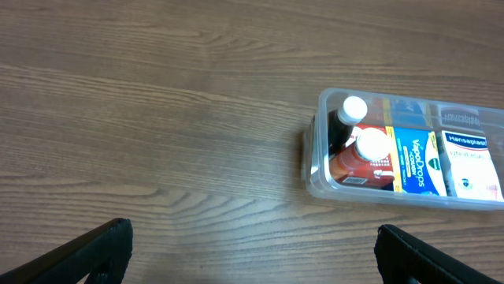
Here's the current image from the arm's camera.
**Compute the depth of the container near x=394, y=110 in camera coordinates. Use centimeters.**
It's 35.3 centimeters away.

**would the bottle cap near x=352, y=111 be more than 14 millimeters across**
yes

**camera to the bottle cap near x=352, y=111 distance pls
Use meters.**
About 0.297 meters from the camera.

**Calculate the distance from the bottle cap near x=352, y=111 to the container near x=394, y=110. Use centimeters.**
Around 9.9 centimeters, point to point.

